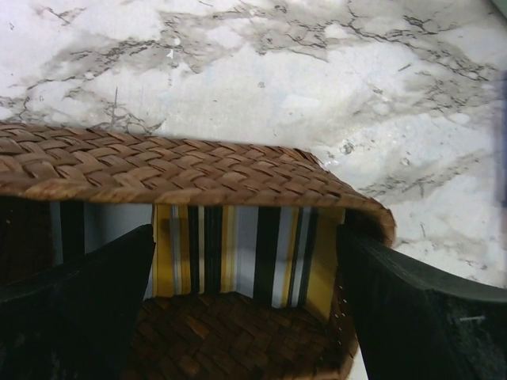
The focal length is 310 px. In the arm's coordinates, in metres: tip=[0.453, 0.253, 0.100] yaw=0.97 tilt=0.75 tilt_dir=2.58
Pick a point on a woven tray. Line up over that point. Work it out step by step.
Woven tray: pixel (192, 336)
Where the gripper would land: (250, 214)
Gap right in the image ≈ -0.029 m
Gap up in the image ≈ -0.058 m
Image right, in the arm's axes = (cos(yaw), sin(yaw)) = (cos(0.97), sin(0.97)) = (0.565, 0.825)
Image up, in the arm's axes = (-sin(yaw), cos(yaw)) = (-0.825, 0.565)
Move = gap right × image right + gap up × image up = -0.029 × (0.565, 0.825) + (-0.058) × (-0.825, 0.565) = (0.031, -0.057) m
New position = tip + move = (0.453, 0.253) + (0.031, -0.057) = (0.484, 0.196) m
Distance to move = √(0.031² + (-0.057)²) = 0.065 m
Lined up before moving (within 0.02 m)? 0.065 ≥ 0.02, so no
